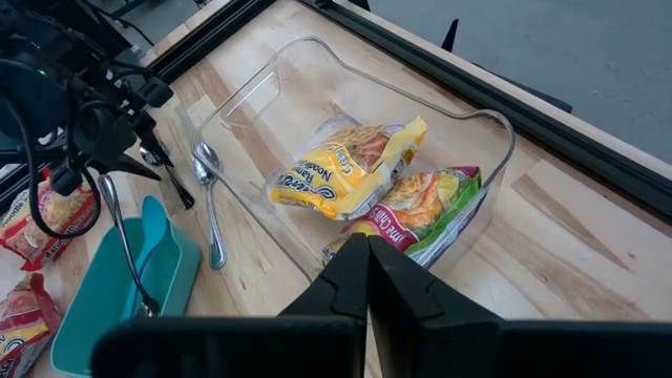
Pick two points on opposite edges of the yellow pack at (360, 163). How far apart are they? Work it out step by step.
Physical size: about 11.5 cm
Edge pixels: (306, 206), (419, 118)
Apparent size = sqrt((419 - 306)^2 + (206 - 118)^2) = 143 px
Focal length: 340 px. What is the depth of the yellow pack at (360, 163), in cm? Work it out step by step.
Depth = focal length * physical size / apparent size = 340 * 11.5 / 143 = 27.3 cm
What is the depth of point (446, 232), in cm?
20.7
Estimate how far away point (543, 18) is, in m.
1.48
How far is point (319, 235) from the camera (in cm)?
35.2
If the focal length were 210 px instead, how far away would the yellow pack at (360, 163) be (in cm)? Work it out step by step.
Depth = focal length * physical size / apparent size = 210 * 11.5 / 143 = 16.9 cm
